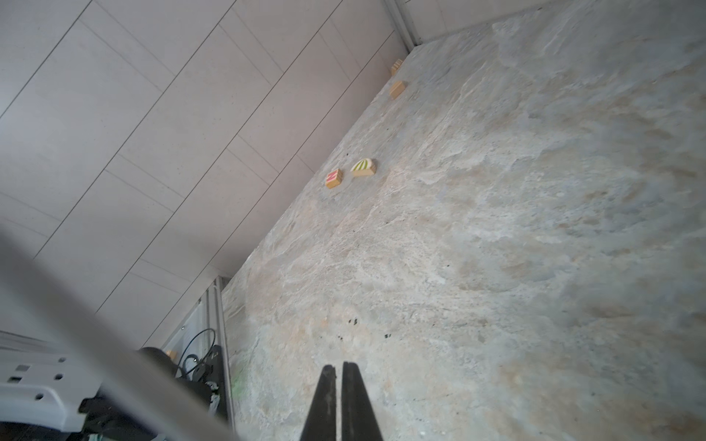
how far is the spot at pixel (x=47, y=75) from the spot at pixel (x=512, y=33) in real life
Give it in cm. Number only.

73

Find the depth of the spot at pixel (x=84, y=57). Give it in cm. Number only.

41

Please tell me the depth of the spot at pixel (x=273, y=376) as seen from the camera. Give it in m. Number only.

0.34

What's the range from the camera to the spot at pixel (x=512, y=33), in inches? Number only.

15

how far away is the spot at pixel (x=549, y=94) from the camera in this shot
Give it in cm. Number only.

28

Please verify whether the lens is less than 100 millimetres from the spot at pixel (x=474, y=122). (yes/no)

no

